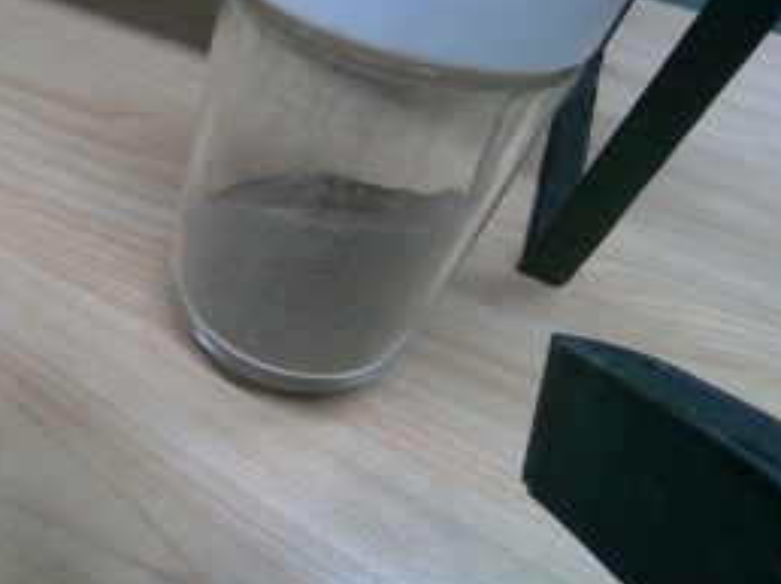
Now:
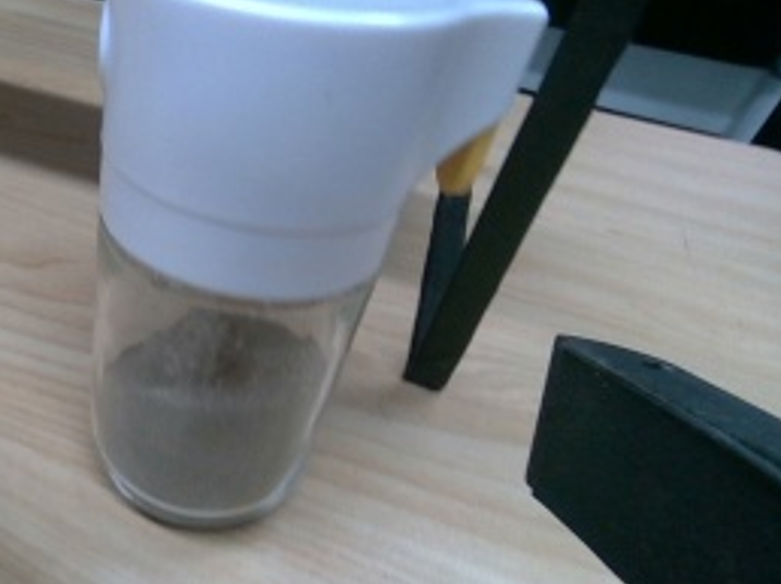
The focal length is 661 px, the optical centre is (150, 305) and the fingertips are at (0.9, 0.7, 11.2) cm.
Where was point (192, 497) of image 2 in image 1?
[287, 351]
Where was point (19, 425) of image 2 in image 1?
[85, 270]
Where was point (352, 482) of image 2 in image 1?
[459, 368]
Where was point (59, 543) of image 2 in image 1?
[125, 393]
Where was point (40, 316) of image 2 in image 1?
[113, 165]
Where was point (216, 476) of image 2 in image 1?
[323, 324]
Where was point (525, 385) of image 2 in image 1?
[657, 291]
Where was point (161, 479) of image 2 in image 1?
[256, 325]
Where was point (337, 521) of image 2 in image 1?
[442, 406]
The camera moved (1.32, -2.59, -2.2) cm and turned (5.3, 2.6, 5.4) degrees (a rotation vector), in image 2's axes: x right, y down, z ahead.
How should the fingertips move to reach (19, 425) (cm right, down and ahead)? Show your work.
Same point in image 1: (85, 270)
Lens distortion: small
Corrected for the turn = (85, 270) rotated by (-5.3, -2.6, -5.4) degrees = (54, 339)
Shift in y = 339 - 425 = -86 px
Pixels from centre = 339 - 305 = 34 px
Depth = (focal length * move down - pixels from centre * move ahead) / shift = (661 * (-2.59) - 34 * (-2.2)) / (-86) = (-1711.99 - (-74.8)) / (-86) = -1637.19 / (-86) = 19.0 cm
Right of the camera = (x - centre x) * depth / focal length = (19 - 150) * 19.0 / 661 = -3.8 cm
Down from the camera = (y - centre y) * depth / focal length = (425 - 305) * 19.0 / 661 = 3.4 cm
From the fingertips = (right, down, depth) - fingertips = (-3.8, 3.4, 19.0) - (0.9, 0.7, 11.2) = (-4.7, 2.7, 7.8) cm
Would closing now pinch that exact spot? no
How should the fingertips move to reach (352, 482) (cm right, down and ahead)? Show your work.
Same point in image 1: (459, 368)
Lens distortion: small
Corrected for the turn = (459, 368) rotated by (-5.3, -2.6, -5.4) degrees = (434, 401)
Shift in x = 434 - 352 = 82 px
Pixels from centre = 434 - 150 = 284 px
Depth = (focal length * move right - pixels from centre * move ahead) / shift = (661 * 1.32 - 284 * (-2.2)) / 82 = (872.52 - (-624.8)) / 82 = 1497.32 / 82 = 18.3 cm
Right of the camera = (x - centre x) * depth / focal length = (352 - 150) * 18.3 / 661 = 5.6 cm
Down from the camera = (y - centre y) * depth / focal length = (482 - 305) * 18.3 / 661 = 4.9 cm
From the fingertips = (right, down, depth) - fingertips = (5.6, 4.9, 18.3) - (0.9, 0.7, 11.2) = (4.7, 4.2, 7.1) cm
Would closing now pinch that exact spot? no
